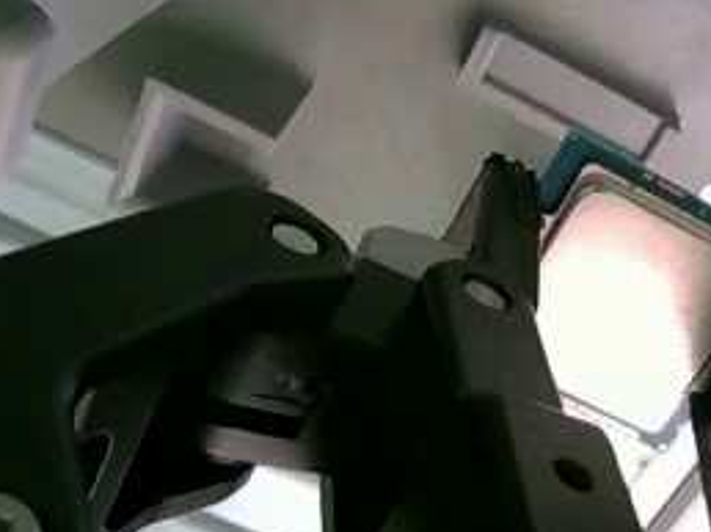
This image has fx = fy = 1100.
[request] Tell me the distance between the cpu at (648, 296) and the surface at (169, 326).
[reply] Approximately 3in.
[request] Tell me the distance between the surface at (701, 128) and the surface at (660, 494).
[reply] Approximately 5in.
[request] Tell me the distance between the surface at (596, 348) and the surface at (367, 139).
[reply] Approximately 7in.
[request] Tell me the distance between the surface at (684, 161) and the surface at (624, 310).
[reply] Approximately 6in.
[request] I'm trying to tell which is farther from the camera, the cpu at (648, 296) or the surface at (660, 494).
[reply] Probably the surface at (660, 494).
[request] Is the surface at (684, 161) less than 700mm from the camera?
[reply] Yes
